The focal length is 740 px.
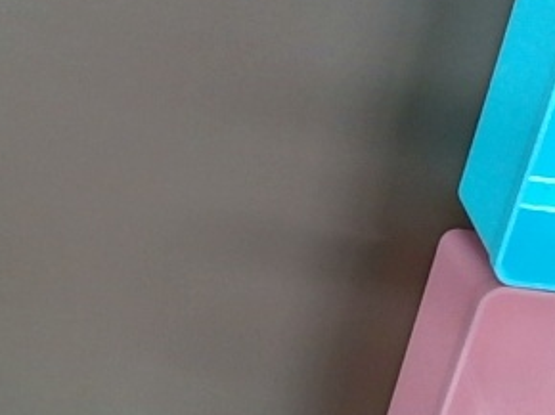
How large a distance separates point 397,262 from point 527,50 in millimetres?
178

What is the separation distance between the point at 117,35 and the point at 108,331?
0.225 meters

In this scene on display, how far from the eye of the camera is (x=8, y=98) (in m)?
0.472

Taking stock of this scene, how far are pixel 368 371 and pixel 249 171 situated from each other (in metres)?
0.193

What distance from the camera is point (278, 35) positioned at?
1.560 ft

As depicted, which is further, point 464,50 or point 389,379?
point 389,379

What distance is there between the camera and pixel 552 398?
616mm

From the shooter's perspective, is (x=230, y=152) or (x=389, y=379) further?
(x=389, y=379)

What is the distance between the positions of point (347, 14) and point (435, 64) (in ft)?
0.222

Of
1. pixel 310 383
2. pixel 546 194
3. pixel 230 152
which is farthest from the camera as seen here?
pixel 310 383

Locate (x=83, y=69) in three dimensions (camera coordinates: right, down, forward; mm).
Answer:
(-127, -90, 470)

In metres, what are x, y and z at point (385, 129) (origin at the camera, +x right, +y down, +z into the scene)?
(0.071, -0.053, 0.510)

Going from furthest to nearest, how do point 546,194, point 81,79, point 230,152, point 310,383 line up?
1. point 310,383
2. point 546,194
3. point 230,152
4. point 81,79

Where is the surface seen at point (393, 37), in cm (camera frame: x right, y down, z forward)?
(7.3, -10.9, 48.4)

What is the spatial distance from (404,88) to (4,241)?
0.297 m

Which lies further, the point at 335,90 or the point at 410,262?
the point at 410,262

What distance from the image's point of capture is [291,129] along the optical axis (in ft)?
1.648

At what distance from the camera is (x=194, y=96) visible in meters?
0.486

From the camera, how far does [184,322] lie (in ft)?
1.824

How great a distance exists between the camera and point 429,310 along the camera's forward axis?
1.791 feet

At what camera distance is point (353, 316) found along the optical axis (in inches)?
22.36

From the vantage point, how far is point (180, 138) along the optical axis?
1.629 ft

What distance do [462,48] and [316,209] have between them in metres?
0.143
